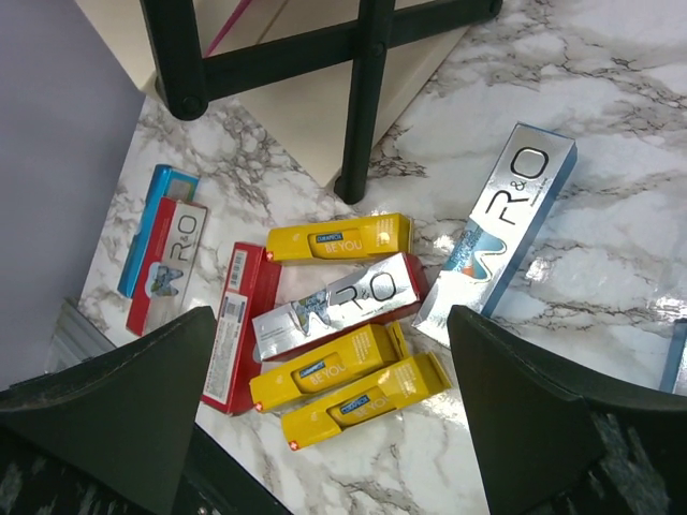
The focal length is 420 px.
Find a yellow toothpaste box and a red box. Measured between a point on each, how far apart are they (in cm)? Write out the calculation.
Yellow toothpaste box: pixel (363, 238), depth ≈ 40.0 cm
Red box: pixel (249, 295), depth ≈ 46.1 cm
Offset across the image ≈ 13.5 cm
Depth offset = 46.1 − 40.0 = 6.1 cm
Distance = √(offset across the image² + depth offset²) = √(13.5² + 6.1²) = 14.8 cm
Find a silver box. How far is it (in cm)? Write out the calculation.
Position in the image: (535, 163)
Opposite edges: (442, 342), (551, 133)
Span in the image = √((551 − 442)² + (342 − 133)²) = 236 px
True span ≈ 18.2 cm
Distance from the camera = focal length × true span / span in the image = 420 × 18.2 / 236 = 32.4 cm
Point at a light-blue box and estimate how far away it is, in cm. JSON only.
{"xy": [173, 182], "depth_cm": 57.0}
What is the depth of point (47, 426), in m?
0.065
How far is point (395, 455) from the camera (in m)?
0.390
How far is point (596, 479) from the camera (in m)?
0.063
